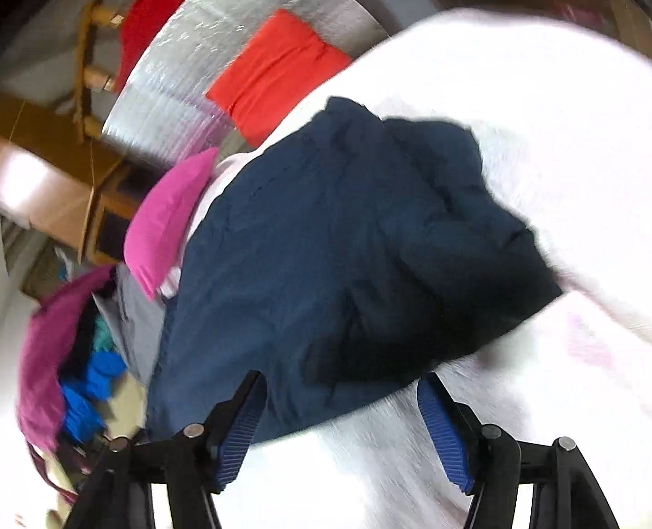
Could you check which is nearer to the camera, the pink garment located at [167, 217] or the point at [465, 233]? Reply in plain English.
It's the point at [465, 233].
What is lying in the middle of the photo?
A dark navy cloth item
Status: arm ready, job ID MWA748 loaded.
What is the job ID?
The job ID is MWA748.
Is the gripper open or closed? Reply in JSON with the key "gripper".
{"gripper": "open"}
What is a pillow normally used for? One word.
Sleeping
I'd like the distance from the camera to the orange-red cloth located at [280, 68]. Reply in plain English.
Looks like 65.2 cm.
